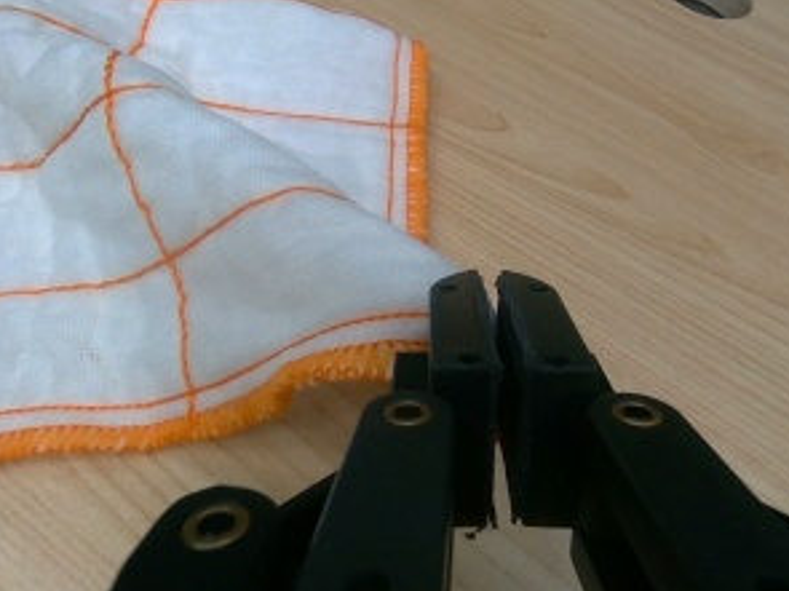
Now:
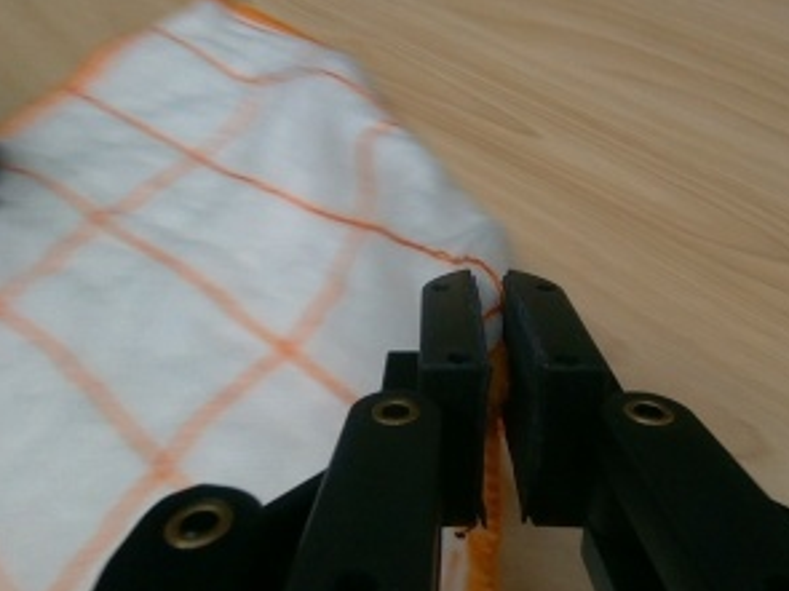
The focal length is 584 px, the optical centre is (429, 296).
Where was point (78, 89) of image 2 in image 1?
out of view
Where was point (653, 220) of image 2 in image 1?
[448, 5]
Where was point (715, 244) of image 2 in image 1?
[489, 22]
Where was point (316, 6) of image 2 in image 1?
out of view
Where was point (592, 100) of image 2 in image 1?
out of view
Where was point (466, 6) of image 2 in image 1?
out of view
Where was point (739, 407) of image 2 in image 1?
[495, 107]
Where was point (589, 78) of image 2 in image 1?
out of view
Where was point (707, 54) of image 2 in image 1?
out of view
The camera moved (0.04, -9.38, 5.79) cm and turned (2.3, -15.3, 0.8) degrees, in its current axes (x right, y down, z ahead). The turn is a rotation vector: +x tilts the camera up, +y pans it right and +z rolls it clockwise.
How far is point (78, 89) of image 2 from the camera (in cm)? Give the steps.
Match in image 1: out of view, so can't triangulate
Depth ≈ 26.3 cm
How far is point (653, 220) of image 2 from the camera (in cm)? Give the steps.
Match in image 1: (448, 5)
Lens distortion: small
Without the rotation = (448, 5) rotated by (-2.3, 15.3, -0.8) degrees = (603, 20)
Parallax in y = 20 − 220 = -200 px
Pixels from centre = 20 − 296 = -276 px
Depth = (focal length × move down − pixels from centre × move ahead) ÷ parallax = (584 × (-9.38) − (-276) × 5.79) ÷ (-200) = (-5477.92 − (-1598.04)) ÷ (-200) = -3879.88 ÷ (-200) = 19.4 cm
